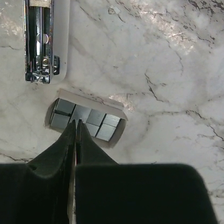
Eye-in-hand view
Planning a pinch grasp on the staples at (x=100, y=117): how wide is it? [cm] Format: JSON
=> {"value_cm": 1.1}
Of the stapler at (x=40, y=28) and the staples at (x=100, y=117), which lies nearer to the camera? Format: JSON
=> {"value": "stapler"}
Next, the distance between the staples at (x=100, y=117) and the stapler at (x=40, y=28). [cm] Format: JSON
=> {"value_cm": 7.9}
